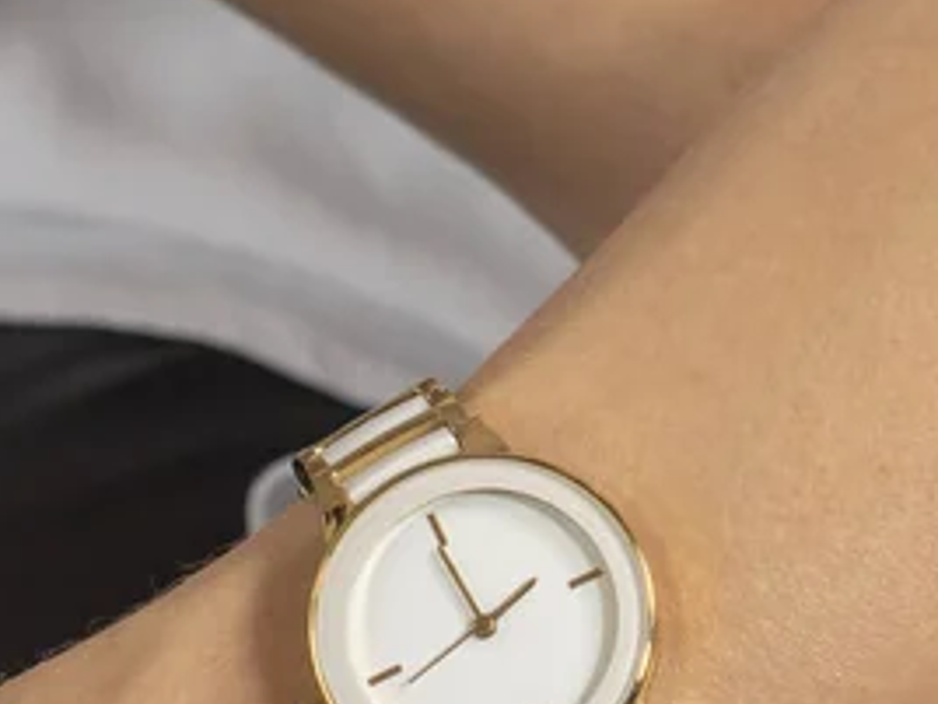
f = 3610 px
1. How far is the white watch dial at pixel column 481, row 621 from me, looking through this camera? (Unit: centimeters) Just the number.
31.5
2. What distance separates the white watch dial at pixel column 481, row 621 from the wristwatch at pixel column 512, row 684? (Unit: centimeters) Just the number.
0.6
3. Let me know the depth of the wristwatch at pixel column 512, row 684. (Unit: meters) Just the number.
0.314
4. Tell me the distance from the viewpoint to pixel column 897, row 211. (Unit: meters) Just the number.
0.319
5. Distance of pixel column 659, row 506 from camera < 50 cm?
Yes
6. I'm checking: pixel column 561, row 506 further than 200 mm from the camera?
Yes
